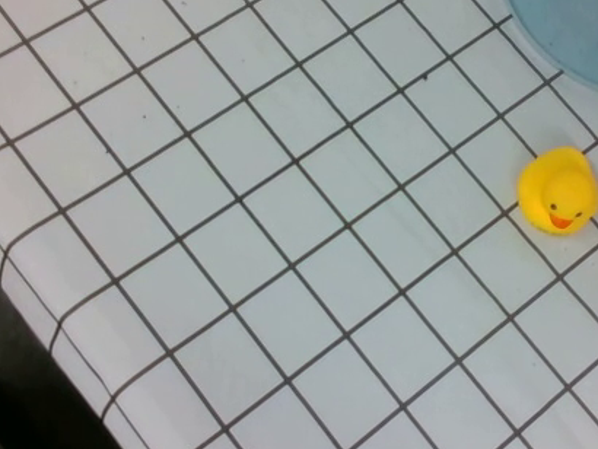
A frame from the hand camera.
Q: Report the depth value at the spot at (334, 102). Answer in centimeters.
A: 50.7
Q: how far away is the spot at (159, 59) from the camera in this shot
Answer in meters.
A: 0.504
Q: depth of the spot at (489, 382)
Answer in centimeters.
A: 46.6
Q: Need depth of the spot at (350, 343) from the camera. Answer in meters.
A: 0.465
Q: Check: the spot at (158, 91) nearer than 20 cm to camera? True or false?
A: false
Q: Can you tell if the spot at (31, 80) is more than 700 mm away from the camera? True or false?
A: false
